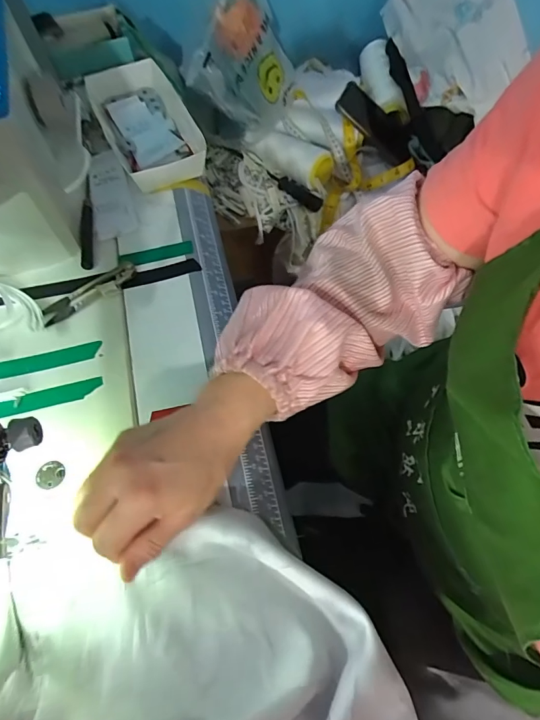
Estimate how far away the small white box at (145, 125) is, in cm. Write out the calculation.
Edge pixels: (127, 64), (205, 193)
True size parallel to the image plane ≈ 17.4 cm
Apparent size = √((205 − 127)² + (193 − 64)²) = 151 px
Focal length ≈ 420 px
Distance from the camera = focal length × true size / apparent size = 420 × 17.4 / 151 = 48.4 cm
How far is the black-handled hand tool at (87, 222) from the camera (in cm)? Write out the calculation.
Edge pixels: (87, 175), (86, 270)
True size parallel to the image plane ≈ 10.0 cm
Apparent size = √((87 − 86)² + (270 − 175)²) = 95 px
Distance from the camera = focal length × true size / apparent size = 420 × 10.0 / 95 = 44.2 cm
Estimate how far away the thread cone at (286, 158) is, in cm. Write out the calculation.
Edge pixels: (249, 146), (330, 179)
True size parallel to the image plane ≈ 14.3 cm
Apparent size = √((330 − 249)² + (179 − 146)²) = 87 px
Distance from the camera = focal length × true size / apparent size = 420 × 14.3 / 87 = 69.0 cm
